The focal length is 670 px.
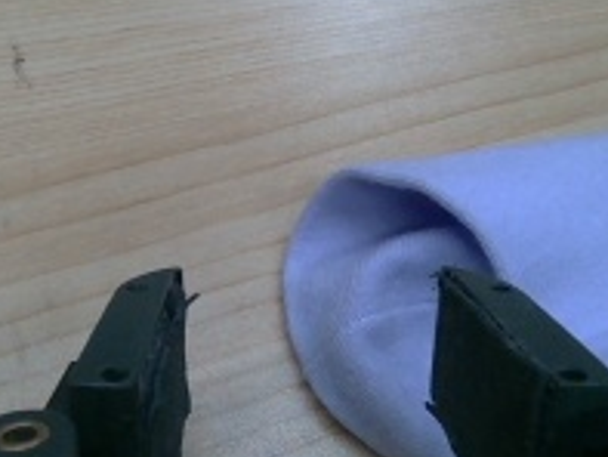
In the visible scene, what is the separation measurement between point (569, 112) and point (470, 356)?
11.6 centimetres

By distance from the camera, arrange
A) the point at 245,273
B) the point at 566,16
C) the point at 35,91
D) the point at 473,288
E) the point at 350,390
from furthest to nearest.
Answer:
1. the point at 566,16
2. the point at 35,91
3. the point at 245,273
4. the point at 350,390
5. the point at 473,288

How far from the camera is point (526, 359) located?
7.5 cm

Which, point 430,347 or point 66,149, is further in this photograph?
point 66,149

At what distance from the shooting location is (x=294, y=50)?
0.183m

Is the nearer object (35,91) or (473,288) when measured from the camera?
(473,288)

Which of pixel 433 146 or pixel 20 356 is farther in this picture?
pixel 433 146

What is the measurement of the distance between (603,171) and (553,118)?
0.034 metres

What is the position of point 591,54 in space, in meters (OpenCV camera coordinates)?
(0.079, -0.048, 0.198)

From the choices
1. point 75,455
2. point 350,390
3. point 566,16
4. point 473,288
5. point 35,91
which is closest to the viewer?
point 75,455

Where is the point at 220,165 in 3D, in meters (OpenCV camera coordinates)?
(-0.020, -0.015, 0.158)

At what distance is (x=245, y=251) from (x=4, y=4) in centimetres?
10.0

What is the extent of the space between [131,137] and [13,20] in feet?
0.171

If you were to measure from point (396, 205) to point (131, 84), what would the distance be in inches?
3.02

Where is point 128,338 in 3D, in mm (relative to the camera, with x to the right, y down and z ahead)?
(-21, 13, 79)

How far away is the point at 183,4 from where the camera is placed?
18.8cm

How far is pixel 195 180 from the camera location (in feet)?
0.507

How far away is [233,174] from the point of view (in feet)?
0.515

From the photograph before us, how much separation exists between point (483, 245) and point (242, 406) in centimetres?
5.4

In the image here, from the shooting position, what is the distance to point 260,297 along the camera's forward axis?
0.140m

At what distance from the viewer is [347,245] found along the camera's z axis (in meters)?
0.140

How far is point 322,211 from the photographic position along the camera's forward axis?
0.464ft

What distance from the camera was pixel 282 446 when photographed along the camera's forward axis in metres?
0.123
